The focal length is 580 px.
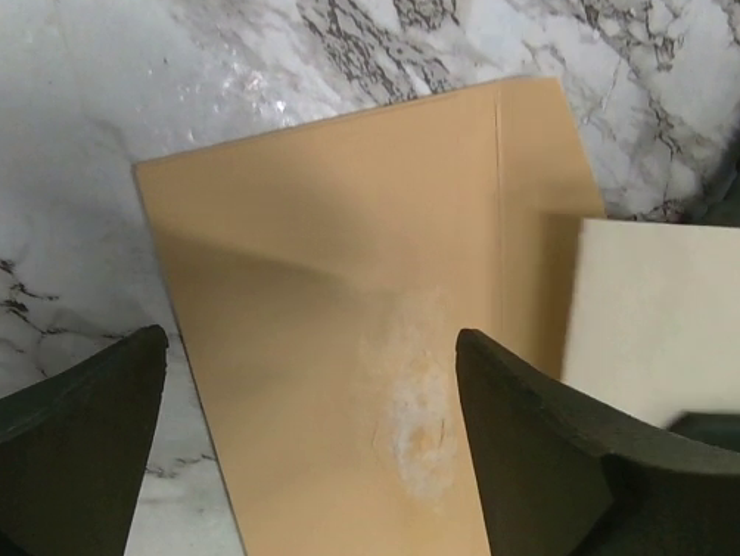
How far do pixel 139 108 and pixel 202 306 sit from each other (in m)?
0.053

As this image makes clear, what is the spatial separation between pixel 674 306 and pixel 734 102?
0.393 feet

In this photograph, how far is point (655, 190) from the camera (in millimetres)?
235

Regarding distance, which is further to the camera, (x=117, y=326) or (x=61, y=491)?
(x=117, y=326)

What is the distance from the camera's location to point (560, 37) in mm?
185

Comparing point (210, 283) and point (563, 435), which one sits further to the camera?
point (210, 283)

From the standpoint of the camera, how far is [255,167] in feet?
0.485

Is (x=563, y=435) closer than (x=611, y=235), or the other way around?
(x=563, y=435)

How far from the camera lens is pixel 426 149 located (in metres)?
0.173

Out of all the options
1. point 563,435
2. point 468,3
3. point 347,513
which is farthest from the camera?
point 347,513

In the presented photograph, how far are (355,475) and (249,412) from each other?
5.2cm

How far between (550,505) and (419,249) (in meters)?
0.105

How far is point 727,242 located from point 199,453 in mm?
163

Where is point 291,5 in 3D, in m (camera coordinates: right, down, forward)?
(-0.019, -0.067, 0.140)

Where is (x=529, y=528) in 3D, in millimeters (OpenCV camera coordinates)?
(26, 41, 97)

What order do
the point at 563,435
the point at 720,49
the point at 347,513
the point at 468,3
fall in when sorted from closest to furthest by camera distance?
the point at 563,435 < the point at 468,3 < the point at 347,513 < the point at 720,49

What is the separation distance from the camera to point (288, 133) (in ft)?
0.491

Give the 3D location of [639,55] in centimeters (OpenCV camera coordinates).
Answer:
(9.4, -7.8, 20.6)

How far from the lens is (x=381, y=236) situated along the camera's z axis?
0.174 m

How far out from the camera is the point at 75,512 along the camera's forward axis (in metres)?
0.094

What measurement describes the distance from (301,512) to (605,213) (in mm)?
156

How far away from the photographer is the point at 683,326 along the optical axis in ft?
0.582

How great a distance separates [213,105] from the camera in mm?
138
